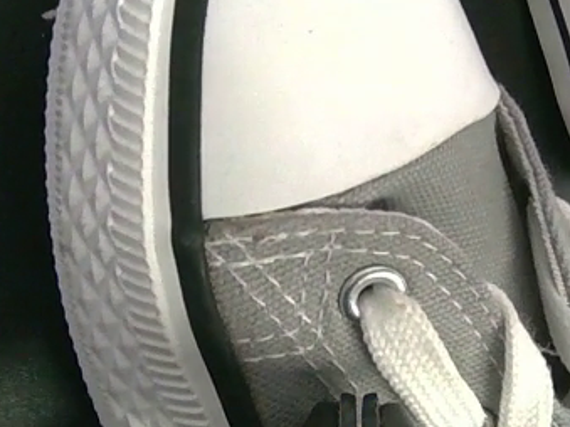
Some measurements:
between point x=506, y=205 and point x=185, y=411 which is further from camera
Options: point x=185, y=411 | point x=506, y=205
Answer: point x=506, y=205
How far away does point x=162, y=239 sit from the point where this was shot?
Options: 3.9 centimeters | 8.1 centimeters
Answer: 8.1 centimeters
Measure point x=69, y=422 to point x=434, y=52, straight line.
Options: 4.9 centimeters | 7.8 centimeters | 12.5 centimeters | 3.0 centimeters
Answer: 7.8 centimeters
